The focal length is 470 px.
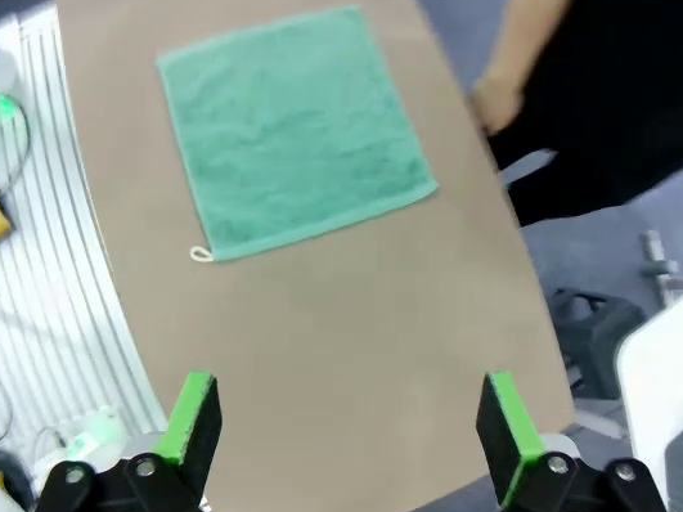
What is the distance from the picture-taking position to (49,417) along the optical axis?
68.6 centimetres

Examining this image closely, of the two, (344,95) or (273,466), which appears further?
(344,95)

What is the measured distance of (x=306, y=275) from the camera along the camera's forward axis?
64.8cm

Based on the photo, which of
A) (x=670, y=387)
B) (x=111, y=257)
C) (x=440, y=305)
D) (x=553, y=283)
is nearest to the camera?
(x=111, y=257)

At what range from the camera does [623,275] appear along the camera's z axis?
1.76 metres

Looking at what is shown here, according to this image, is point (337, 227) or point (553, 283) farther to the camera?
point (553, 283)

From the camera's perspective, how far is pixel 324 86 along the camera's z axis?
0.68 meters

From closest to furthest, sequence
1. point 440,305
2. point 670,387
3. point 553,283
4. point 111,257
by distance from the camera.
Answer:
1. point 111,257
2. point 440,305
3. point 670,387
4. point 553,283

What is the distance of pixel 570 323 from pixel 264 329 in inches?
43.90

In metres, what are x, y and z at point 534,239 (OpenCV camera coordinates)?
(0.744, -0.063, 1.699)

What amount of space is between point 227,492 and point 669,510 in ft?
3.04

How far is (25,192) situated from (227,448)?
0.58 metres

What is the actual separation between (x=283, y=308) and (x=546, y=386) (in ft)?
1.45

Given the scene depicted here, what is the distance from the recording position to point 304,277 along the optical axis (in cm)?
64.7

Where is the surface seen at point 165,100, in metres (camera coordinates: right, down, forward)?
(-0.263, -0.232, 0.638)

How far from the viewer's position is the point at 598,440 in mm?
1662

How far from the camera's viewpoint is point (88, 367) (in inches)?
27.93

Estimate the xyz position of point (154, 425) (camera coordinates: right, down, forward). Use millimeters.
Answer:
(-320, 290, 723)

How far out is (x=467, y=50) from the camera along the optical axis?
1739 mm

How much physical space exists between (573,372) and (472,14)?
153.7 centimetres

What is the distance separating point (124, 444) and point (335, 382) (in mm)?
391

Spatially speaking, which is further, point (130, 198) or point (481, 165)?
point (481, 165)

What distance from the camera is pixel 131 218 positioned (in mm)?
615
